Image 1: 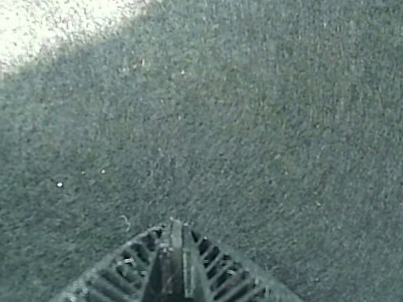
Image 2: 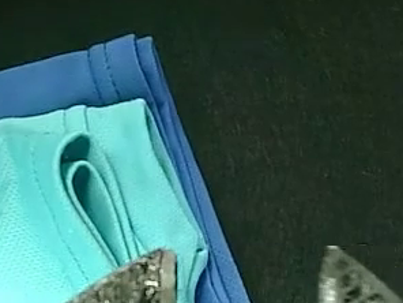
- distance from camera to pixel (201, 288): 21 centimetres
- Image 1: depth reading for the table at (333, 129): 14 centimetres
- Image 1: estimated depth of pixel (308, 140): 14 centimetres
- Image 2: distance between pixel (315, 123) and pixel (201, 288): 8 centimetres
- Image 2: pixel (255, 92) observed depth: 25 centimetres
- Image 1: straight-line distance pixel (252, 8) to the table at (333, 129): 4 centimetres
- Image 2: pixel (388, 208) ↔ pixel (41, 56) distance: 15 centimetres
